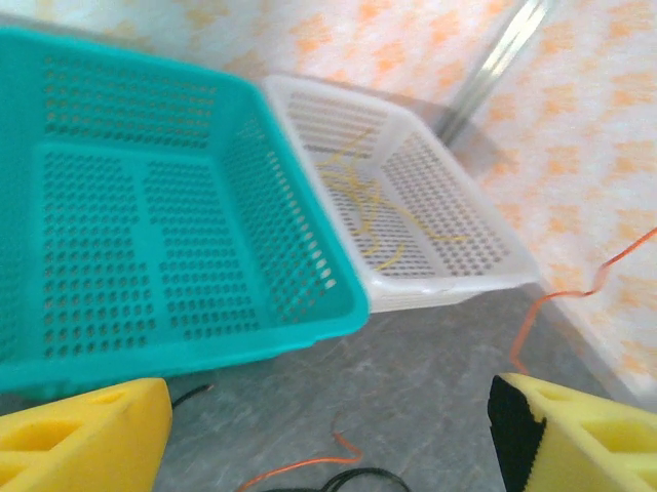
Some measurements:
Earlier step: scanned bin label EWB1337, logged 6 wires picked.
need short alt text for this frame Two baskets beside a patterned wall
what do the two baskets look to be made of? Plastic
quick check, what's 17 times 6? 17 times 6 is 102.
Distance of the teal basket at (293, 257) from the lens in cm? About 37.7 cm.
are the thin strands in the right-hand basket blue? No, they're yellow.
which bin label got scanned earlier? The scanned bin label was EWB1337.
